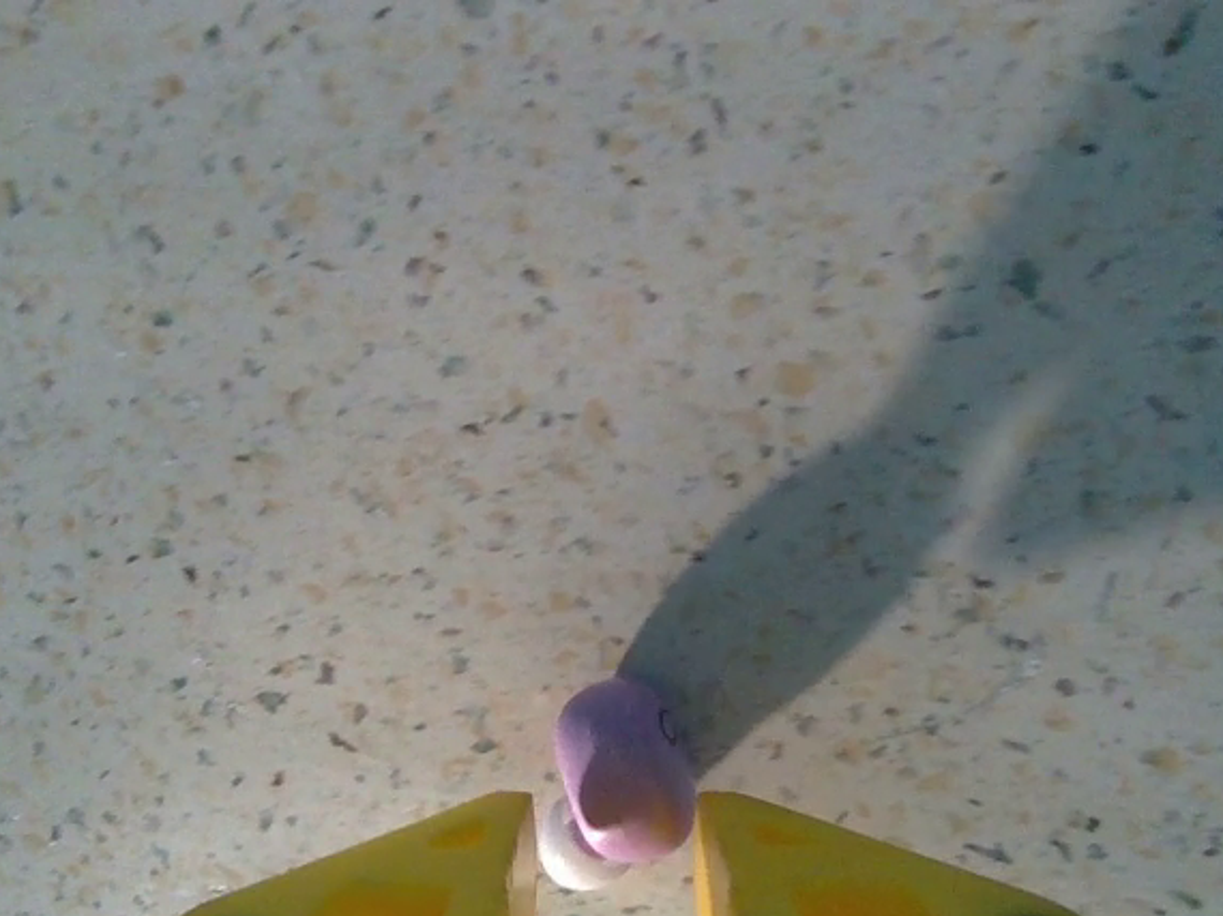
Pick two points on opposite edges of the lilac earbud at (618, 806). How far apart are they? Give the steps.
True span ≈ 2.7 cm
Endpoints: (608, 881), (637, 683)
Apparent span = √((637 − 608)² + (881 − 683)²) = 200 px
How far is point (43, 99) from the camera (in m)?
0.113
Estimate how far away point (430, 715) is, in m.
0.114
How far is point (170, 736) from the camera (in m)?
0.123
